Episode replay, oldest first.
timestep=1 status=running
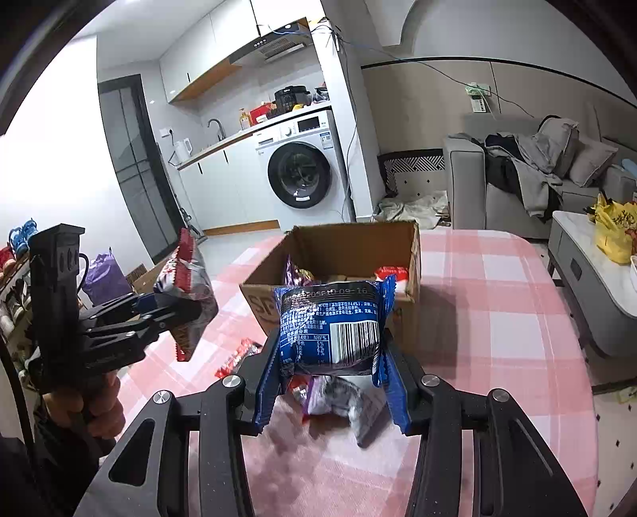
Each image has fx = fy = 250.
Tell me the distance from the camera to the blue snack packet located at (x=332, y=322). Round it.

0.1 metres

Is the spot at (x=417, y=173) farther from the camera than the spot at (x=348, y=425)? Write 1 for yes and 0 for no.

1

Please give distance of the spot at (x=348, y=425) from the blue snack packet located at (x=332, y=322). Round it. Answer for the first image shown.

0.2 metres

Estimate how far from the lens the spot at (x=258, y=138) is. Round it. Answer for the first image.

2.1 metres

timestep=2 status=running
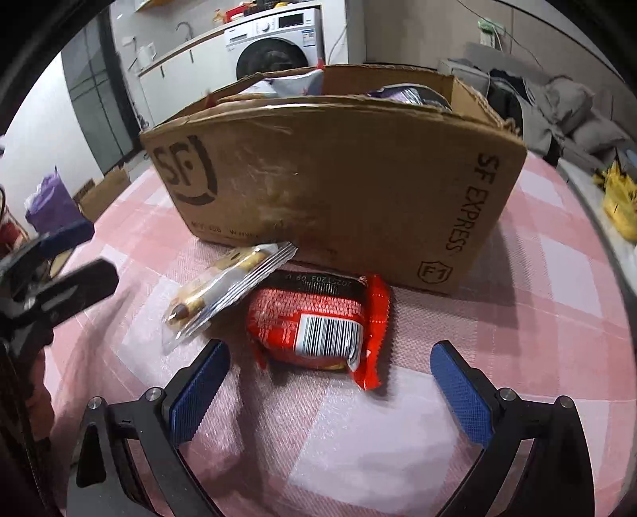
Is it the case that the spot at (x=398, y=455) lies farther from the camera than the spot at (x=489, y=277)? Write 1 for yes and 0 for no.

0

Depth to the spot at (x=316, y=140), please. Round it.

0.1 metres

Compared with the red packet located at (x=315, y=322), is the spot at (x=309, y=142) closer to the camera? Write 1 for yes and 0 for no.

1

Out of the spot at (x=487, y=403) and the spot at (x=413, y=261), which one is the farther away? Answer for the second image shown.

the spot at (x=413, y=261)

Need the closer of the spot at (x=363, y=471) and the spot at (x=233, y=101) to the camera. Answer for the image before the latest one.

the spot at (x=363, y=471)

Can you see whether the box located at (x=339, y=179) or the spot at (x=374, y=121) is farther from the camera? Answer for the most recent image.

the box located at (x=339, y=179)

